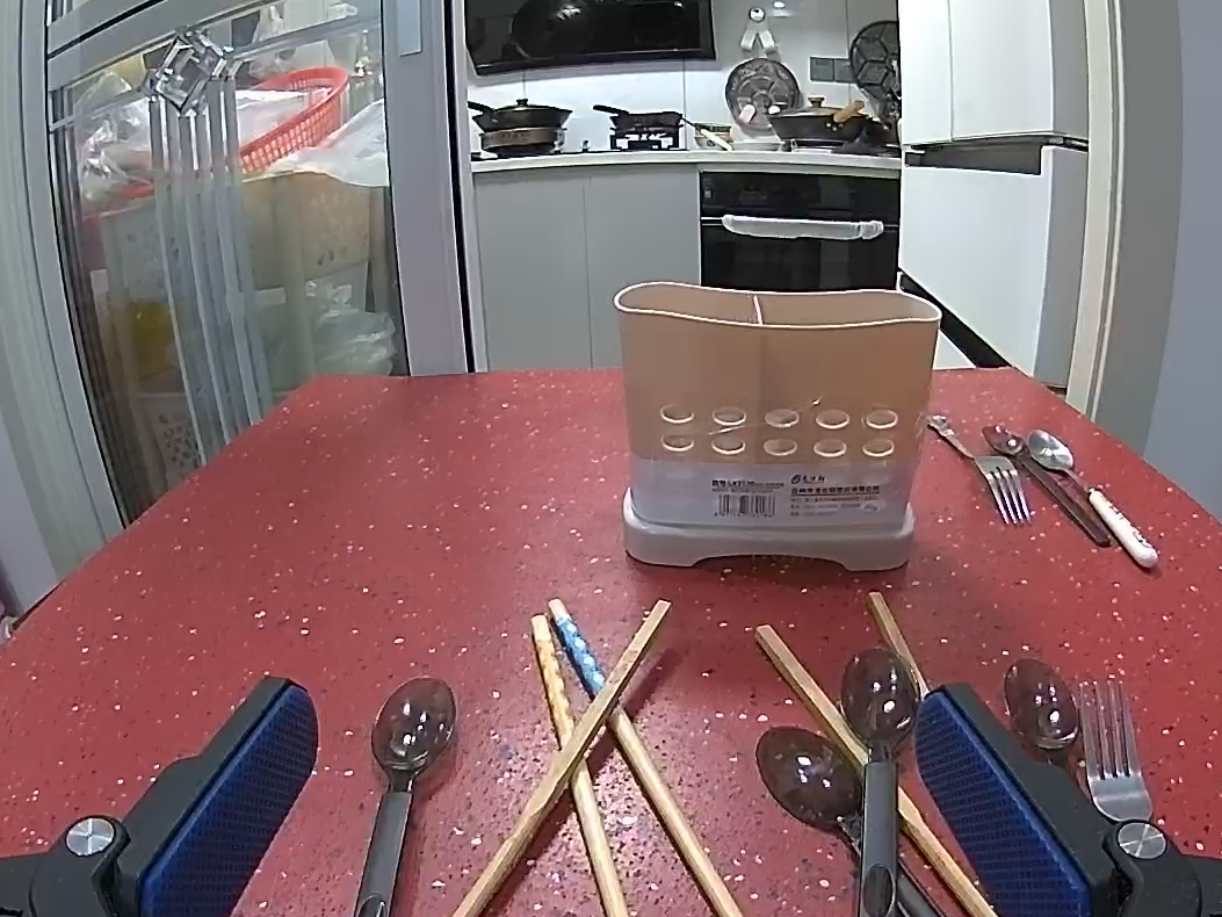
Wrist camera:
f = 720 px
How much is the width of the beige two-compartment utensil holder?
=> 14.3 cm
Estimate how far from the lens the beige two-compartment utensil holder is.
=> 32.1 cm
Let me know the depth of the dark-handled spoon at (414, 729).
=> 24.4 cm
